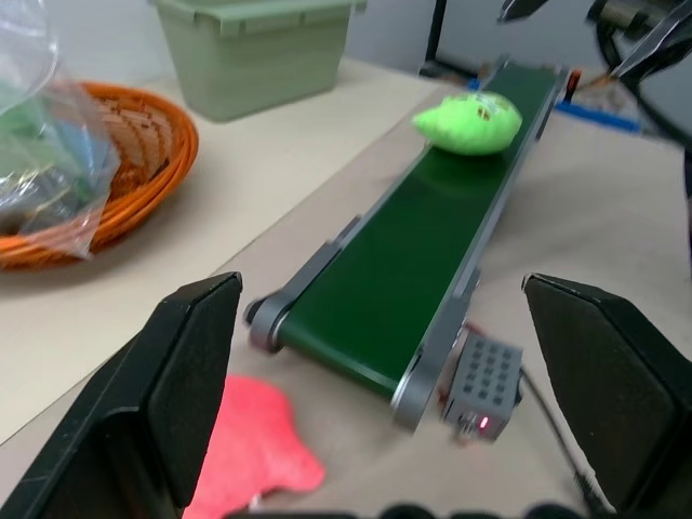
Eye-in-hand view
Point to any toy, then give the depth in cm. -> (470, 120), 38.8 cm
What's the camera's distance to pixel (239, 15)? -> 46.3 cm
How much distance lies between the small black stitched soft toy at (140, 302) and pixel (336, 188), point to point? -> I don't see a small black stitched soft toy.
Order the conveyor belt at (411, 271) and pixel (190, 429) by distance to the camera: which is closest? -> pixel (190, 429)
